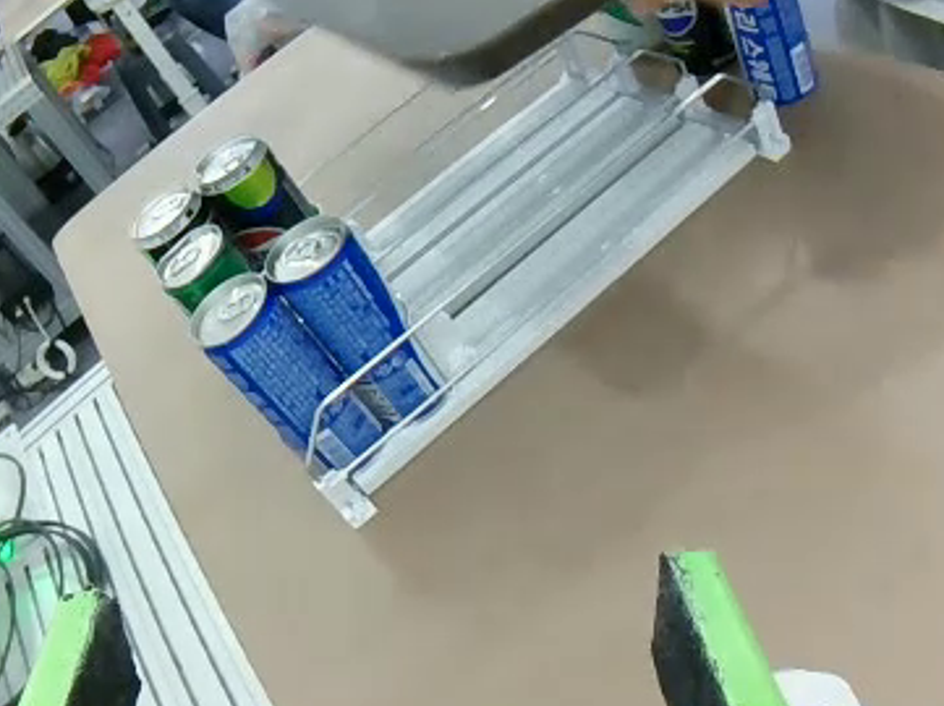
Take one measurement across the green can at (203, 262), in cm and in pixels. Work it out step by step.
Physical size ≈ 4.8 cm
Endpoints: (165, 290), (231, 243)
Size in the image = √((231 - 165)² + (290 - 243)²) = 81 px
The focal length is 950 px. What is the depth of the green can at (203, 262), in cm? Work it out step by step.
Distance from the camera = focal length · physical size / size in the image = 950 · 4.8 / 81 = 56.3 cm
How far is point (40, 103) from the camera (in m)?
2.404
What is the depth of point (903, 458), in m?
0.420
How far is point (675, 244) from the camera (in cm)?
58.9
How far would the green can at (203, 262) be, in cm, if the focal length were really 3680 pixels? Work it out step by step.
Distance from the camera = focal length · physical size / size in the image = 3680 · 4.8 / 81 = 218.1 cm
